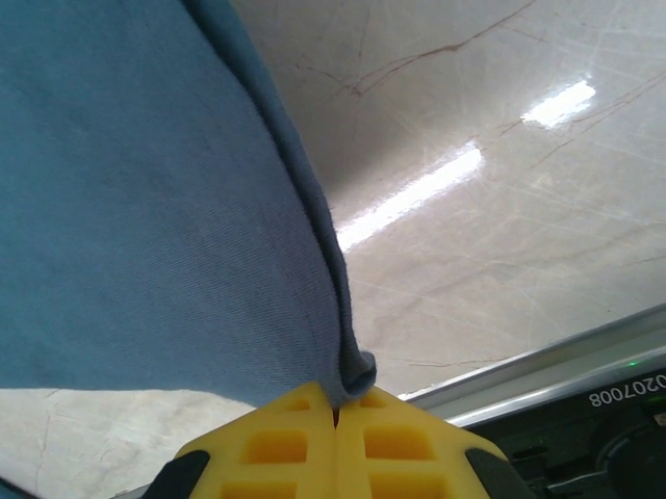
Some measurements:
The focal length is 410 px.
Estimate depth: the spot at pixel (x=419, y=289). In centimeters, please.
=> It's roughly 15.3 centimeters from the lens.
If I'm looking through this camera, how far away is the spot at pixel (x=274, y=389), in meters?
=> Close to 0.173 meters.
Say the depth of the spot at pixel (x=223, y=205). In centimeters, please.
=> It's 13.2 centimeters away.
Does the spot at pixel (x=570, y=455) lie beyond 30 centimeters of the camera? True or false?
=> false
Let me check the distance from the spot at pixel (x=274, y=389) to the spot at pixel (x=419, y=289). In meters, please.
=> 0.075 meters or so.
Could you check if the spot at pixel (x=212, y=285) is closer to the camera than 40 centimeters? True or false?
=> true
